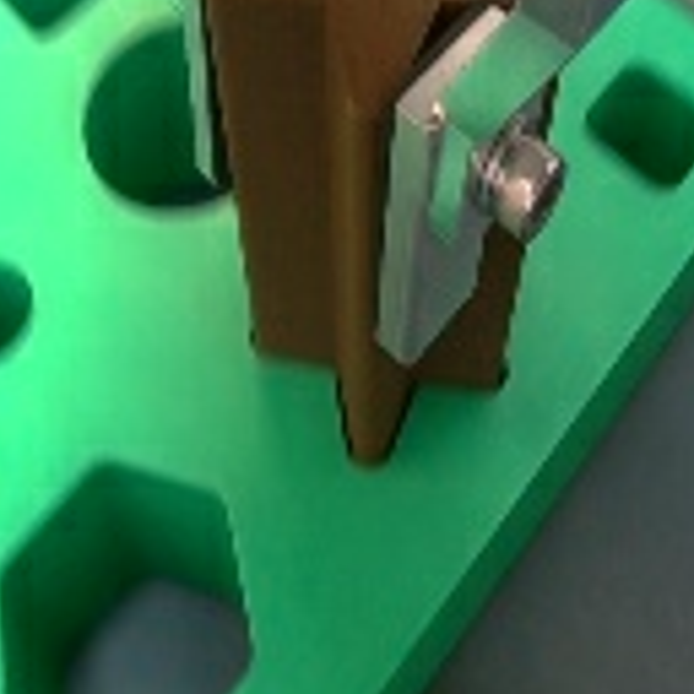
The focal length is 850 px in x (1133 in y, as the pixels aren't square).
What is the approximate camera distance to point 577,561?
0.221 meters

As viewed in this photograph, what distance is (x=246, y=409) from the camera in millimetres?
182

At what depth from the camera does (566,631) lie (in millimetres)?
213

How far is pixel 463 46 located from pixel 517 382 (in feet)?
0.255

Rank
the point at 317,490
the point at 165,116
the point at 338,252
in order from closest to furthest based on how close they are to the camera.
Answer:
the point at 338,252, the point at 317,490, the point at 165,116

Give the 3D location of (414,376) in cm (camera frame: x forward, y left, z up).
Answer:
(18.1, -1.4, -0.5)

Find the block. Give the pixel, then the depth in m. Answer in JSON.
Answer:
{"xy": [333, 658], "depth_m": 0.160}

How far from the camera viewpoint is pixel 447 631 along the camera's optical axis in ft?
0.614

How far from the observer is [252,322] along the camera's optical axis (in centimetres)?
17.8

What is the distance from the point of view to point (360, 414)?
0.551 ft

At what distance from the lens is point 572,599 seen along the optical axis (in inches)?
8.53

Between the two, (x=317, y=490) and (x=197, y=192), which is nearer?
(x=317, y=490)

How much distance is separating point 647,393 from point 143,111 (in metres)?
0.155

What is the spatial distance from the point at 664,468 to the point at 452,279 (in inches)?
4.70

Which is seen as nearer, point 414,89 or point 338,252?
point 414,89

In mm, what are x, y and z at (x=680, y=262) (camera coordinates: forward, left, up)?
(201, -76, 14)

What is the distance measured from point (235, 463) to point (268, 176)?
0.049 m

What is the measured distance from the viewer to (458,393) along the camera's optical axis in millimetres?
185
